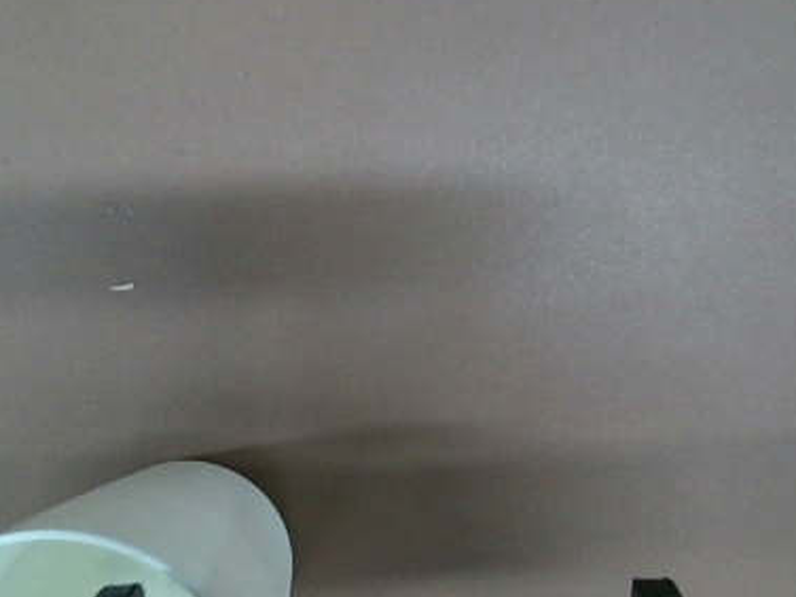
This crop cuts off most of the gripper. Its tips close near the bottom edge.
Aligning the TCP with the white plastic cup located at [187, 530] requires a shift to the left.
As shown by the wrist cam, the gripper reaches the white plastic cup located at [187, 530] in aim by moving up.
